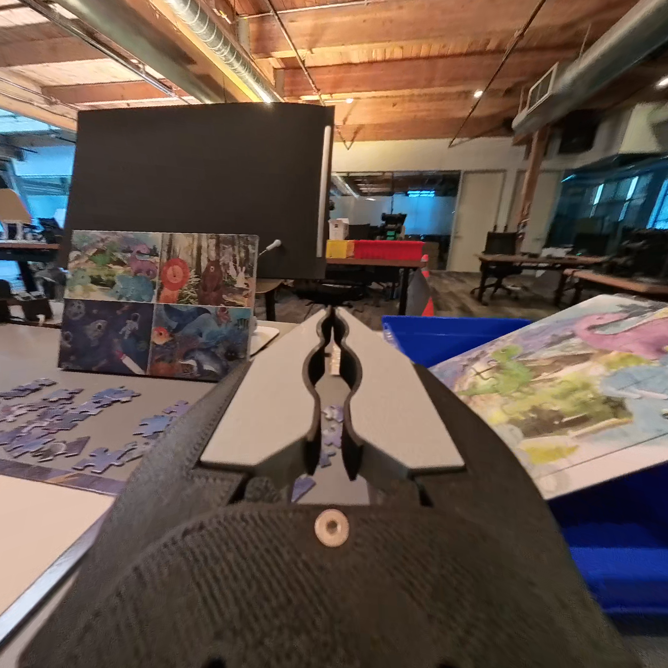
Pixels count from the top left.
> please estimate depth for the spot at pixel x=350, y=310
I need it in cm. A rough figure will do.
335 cm.
> Next, the distance between the spot at pixel x=350, y=310 and the spot at pixel x=423, y=389. I need it in cm. A rough figure will do.
328 cm.
> How much more remote from the camera is the spot at pixel x=503, y=74 than the spot at pixel x=105, y=628 in cm? A rough figure will do.
399 cm.
> How much greater is the camera distance to the spot at pixel x=251, y=117 than to the spot at pixel x=423, y=389 in cm? A rough figure will do.
37 cm.
> If you measured from the camera, would the spot at pixel x=304, y=380 or the spot at pixel x=462, y=95 be closer?
The spot at pixel x=304, y=380.
> What distance is there between the spot at pixel x=304, y=380 and the spot at pixel x=251, y=117 in cm? A rough figure will do.
53 cm.
